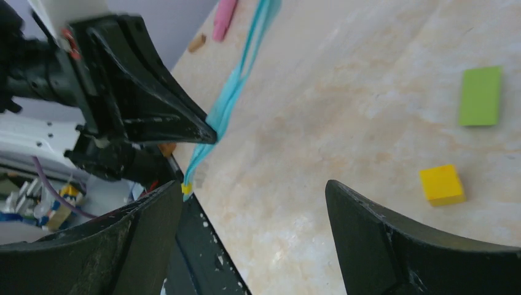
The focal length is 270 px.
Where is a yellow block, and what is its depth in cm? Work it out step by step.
Location: (440, 179)
Endpoints: (437, 167), (447, 204)
Size in the image = sqrt((447 - 437)^2 + (204 - 167)^2) = 38 px
Physical size ≈ 3.0 cm
Distance from the camera = focal length * physical size / size in the image = 270 * 3.0 / 38 = 21.3 cm
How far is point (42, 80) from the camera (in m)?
0.22
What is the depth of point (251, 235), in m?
0.33
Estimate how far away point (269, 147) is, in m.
0.37
